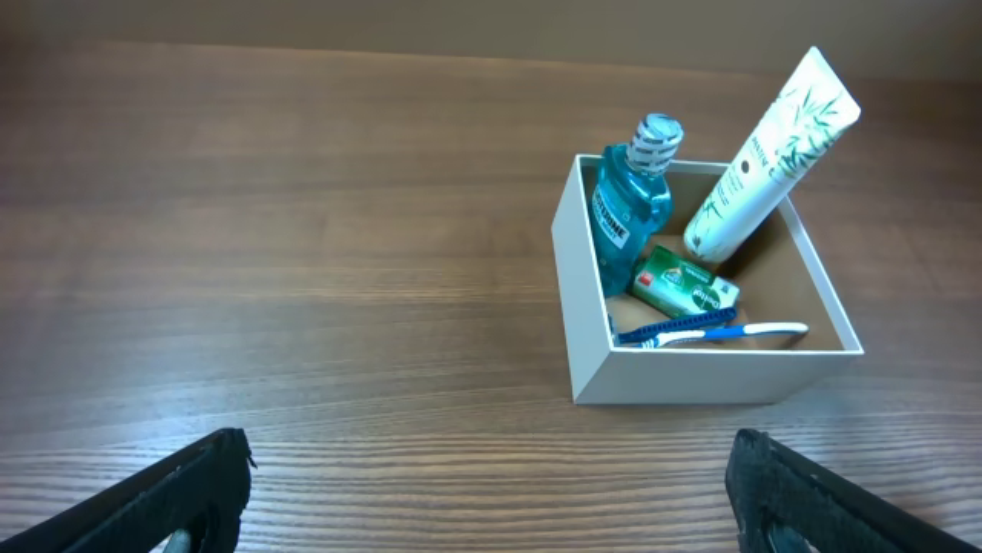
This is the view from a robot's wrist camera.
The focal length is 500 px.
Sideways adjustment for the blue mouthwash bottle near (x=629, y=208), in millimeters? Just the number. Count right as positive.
104

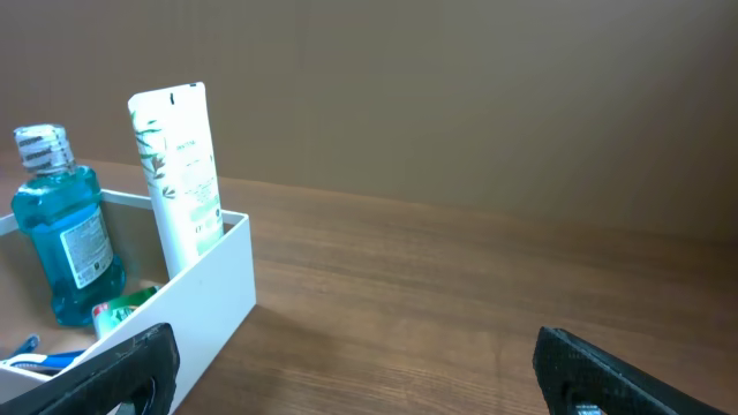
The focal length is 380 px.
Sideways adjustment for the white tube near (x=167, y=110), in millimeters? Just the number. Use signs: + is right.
-137

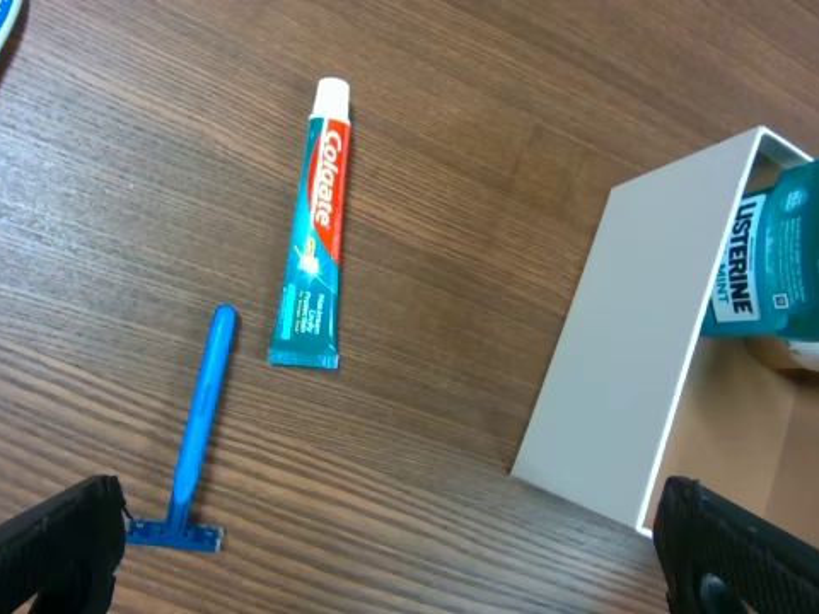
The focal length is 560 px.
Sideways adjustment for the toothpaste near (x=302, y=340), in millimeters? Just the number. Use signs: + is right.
-43

